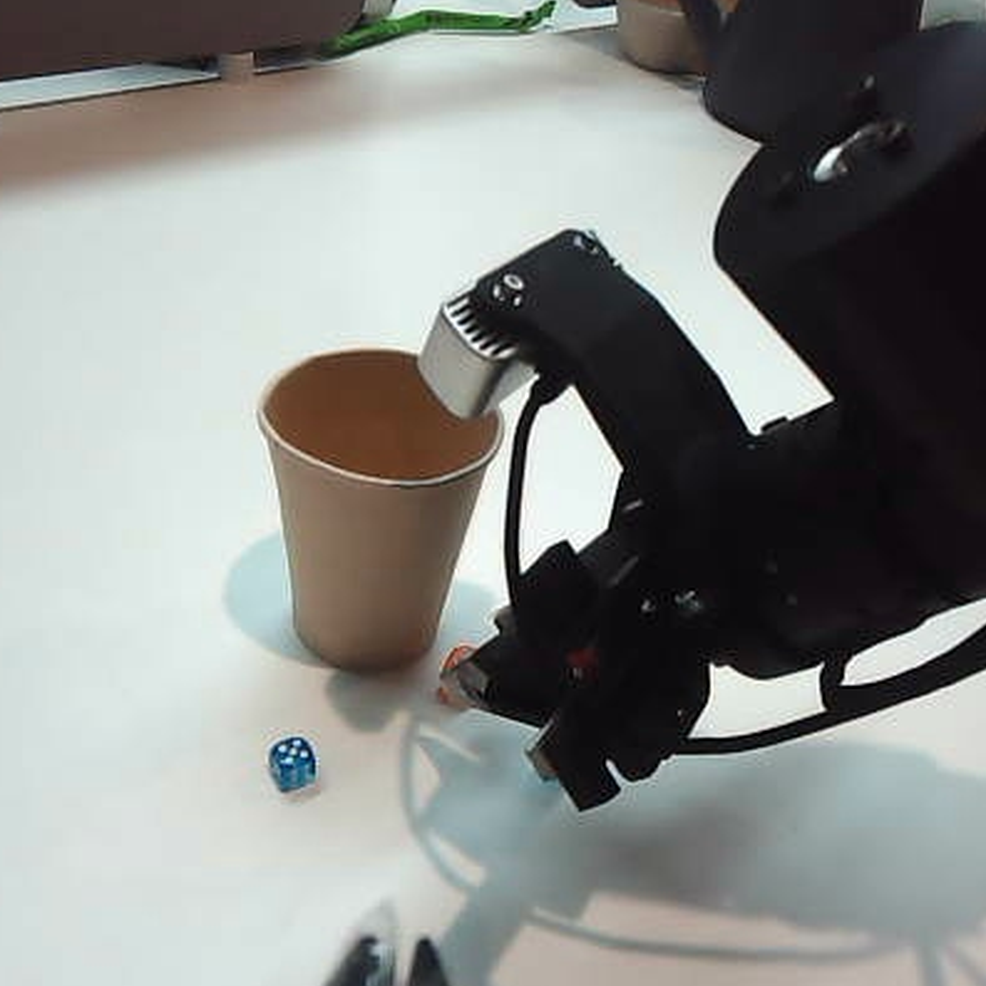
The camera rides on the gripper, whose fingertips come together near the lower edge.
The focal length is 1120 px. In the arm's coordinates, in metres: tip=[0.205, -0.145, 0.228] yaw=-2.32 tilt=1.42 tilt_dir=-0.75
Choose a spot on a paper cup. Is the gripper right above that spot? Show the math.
Paper cup: at (406, 517)
Where the gripper would land: below the image
Error right in the image ≈ -0.013 m
Error up in the image ≈ 0.217 m
Image right, in the arm's axes = (cos(yaw), sin(yaw)) = (cos(-2.32), sin(-2.32)) = (-0.681, -0.732)
Image up, in the arm's axes = (-sin(yaw), cos(yaw)) = (0.732, -0.681)
Move = error right * image right + error up * image up = -0.013 * (-0.681, -0.732) + 0.217 * (0.732, -0.681) = (0.168, -0.138) m
Goal = tip + move = (0.205, -0.145) + (0.168, -0.138) = (0.373, -0.283) m
Distance to move = sqrt(0.168^2 + (-0.138)^2) = 0.217 m
Lined up (within 0.02 m)? 0.217 >= 0.02, so no
